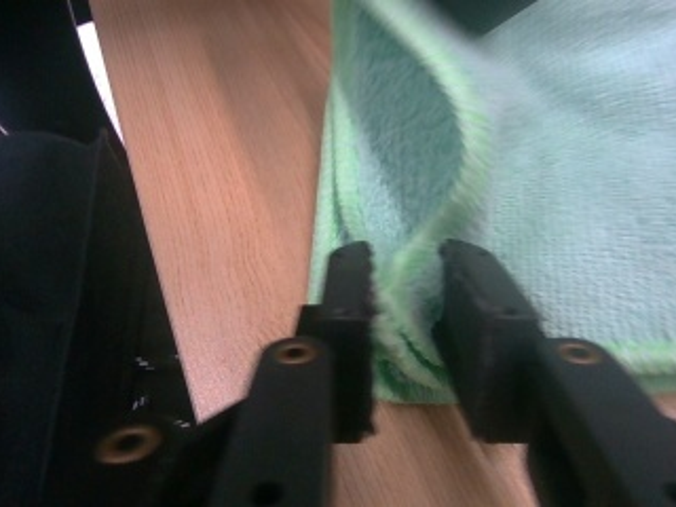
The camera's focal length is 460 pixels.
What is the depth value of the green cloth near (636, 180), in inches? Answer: 5
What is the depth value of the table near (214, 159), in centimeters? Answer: 17
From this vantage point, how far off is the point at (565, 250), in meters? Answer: 0.12
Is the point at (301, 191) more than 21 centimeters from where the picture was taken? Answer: nope
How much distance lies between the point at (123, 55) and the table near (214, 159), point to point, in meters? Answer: 0.09
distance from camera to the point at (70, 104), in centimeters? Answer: 36
